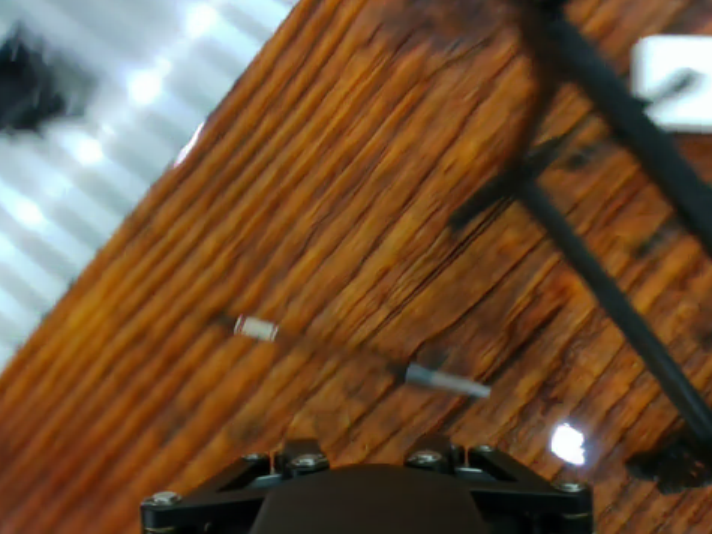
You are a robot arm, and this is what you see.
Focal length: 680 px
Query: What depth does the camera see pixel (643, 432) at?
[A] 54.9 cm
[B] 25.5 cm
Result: A
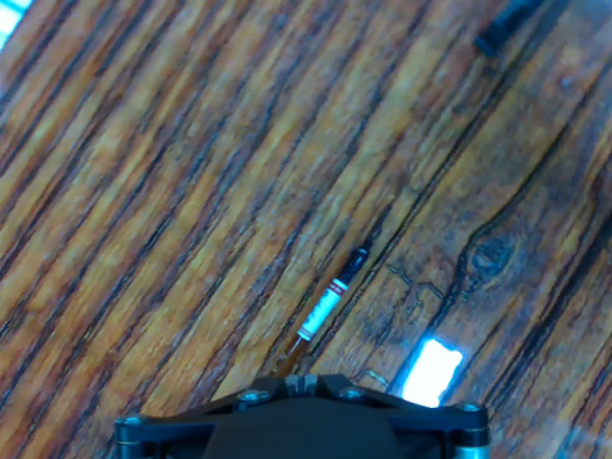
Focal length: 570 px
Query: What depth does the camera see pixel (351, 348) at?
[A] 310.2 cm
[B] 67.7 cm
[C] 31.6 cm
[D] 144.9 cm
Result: C
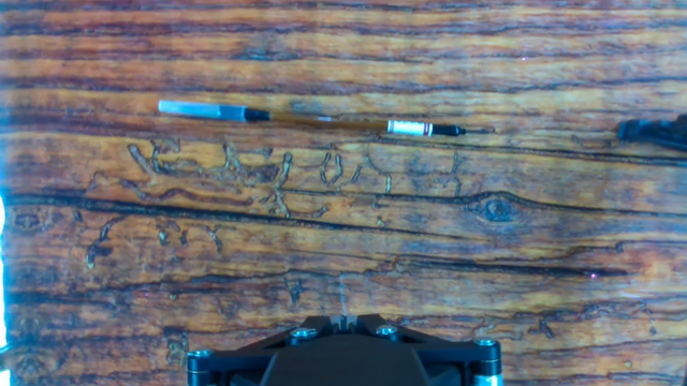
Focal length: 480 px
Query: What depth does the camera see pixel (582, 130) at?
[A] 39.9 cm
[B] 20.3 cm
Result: A
